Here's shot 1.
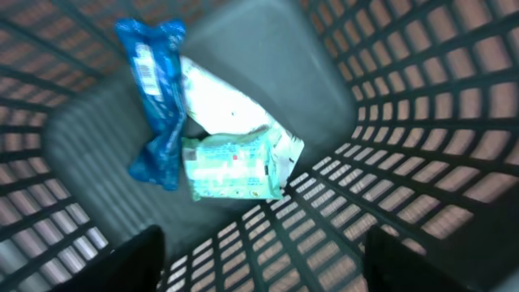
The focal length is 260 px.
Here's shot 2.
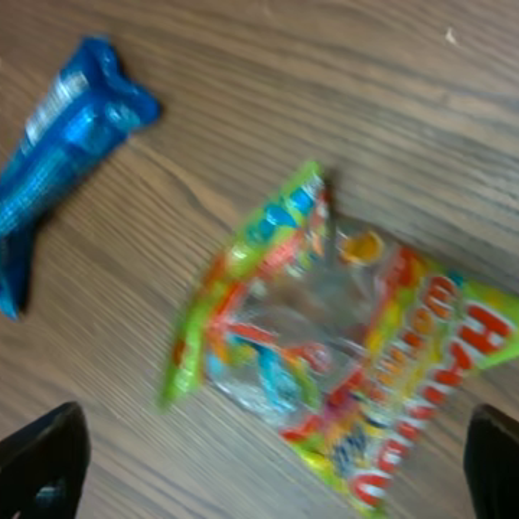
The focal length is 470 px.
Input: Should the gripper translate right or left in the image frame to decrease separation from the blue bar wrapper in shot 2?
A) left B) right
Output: A)
